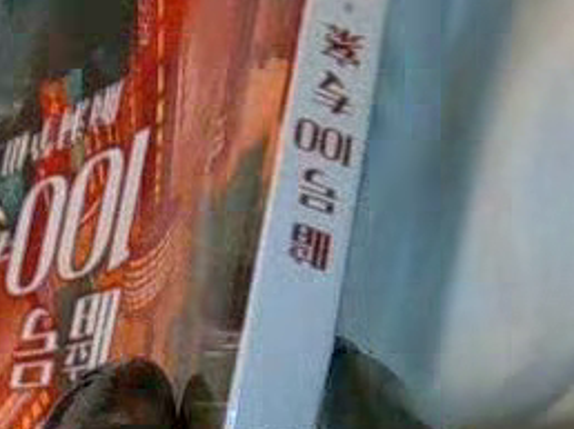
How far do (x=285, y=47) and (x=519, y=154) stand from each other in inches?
1.95

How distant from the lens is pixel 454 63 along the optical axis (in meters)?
0.159

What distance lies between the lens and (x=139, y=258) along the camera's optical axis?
13.9 cm

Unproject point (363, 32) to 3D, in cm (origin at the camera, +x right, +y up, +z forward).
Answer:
(0.8, 2.1, 11.0)

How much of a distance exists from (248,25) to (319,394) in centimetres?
5.6

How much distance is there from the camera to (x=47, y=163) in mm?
179

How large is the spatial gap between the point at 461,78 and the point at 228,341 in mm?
83

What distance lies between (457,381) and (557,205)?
0.029 metres

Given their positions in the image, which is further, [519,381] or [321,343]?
[519,381]

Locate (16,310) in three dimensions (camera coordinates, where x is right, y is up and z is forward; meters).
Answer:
(-0.053, -0.018, 0.170)

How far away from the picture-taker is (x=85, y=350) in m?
0.147

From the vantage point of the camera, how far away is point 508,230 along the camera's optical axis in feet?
0.457

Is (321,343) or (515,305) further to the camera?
(515,305)

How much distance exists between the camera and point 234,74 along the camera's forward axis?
0.400 ft

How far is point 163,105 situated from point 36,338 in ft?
0.162

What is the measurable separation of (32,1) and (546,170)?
0.409 feet

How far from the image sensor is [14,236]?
0.180m

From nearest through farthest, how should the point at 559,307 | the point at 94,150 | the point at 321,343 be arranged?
the point at 321,343 < the point at 559,307 < the point at 94,150

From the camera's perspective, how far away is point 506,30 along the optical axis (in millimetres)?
155

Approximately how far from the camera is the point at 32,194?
0.180 m

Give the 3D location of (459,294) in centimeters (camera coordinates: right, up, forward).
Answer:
(2.5, -1.2, 14.0)

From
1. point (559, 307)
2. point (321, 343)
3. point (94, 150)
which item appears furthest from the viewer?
point (94, 150)
